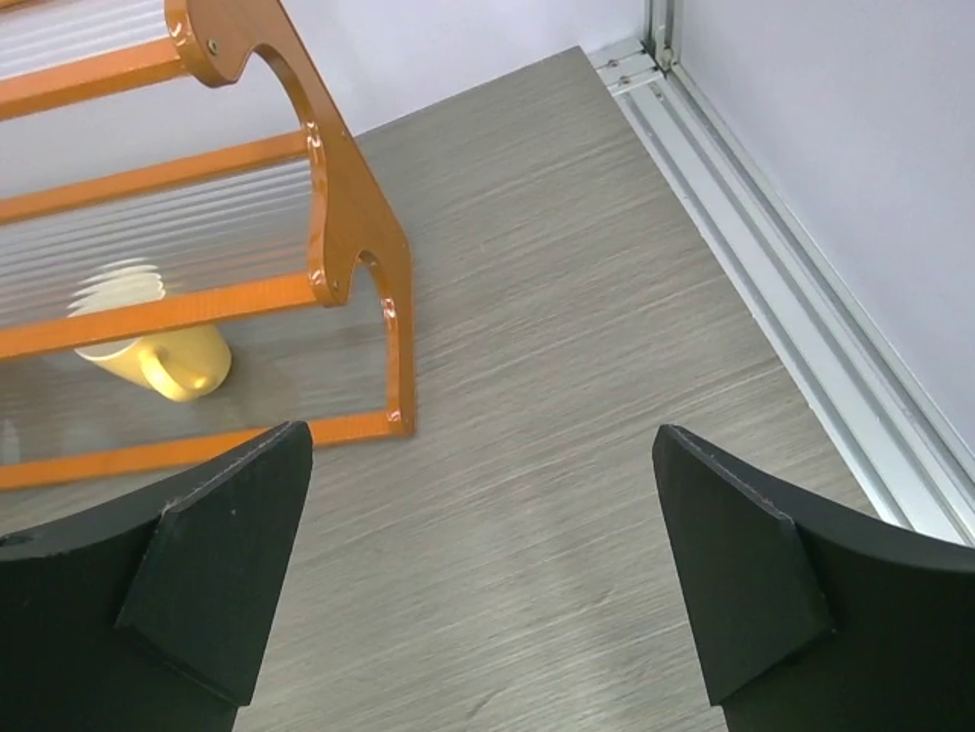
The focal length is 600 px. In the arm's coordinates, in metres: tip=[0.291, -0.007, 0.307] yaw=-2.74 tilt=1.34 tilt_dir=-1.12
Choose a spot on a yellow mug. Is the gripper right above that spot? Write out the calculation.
Yellow mug: pixel (185, 365)
Where the gripper would land: (579, 578)
Error right in the picture ≈ -0.286 m
Error up in the picture ≈ 0.154 m
Picture right, in the arm's axes = (cos(yaw), sin(yaw)) = (cos(-2.74), sin(-2.74)) = (-0.920, -0.391)
Picture up, in the arm's axes = (-sin(yaw), cos(yaw)) = (0.391, -0.920)
Move = error right × picture right + error up × picture up = -0.286 × (-0.920, -0.391) + 0.154 × (0.391, -0.920) = (0.323, -0.030) m
Target = tip + move = (0.291, -0.007) + (0.323, -0.030) = (0.614, -0.037) m
Distance to move = √(0.323² + (-0.030)²) = 0.324 m
Lined up (within 0.02 m)? 0.324 ≥ 0.02, so no
